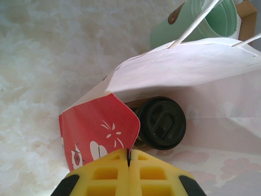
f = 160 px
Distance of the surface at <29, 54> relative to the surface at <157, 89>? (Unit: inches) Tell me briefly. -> About 9.5 inches apart.
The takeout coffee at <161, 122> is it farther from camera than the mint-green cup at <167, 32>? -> No.
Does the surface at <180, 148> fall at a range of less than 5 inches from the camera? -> No.
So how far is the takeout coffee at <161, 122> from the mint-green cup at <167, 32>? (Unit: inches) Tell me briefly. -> About 8.5 inches apart.
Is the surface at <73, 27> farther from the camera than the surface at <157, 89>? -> Yes.
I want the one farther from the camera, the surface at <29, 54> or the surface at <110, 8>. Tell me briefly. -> I think the surface at <110, 8>.
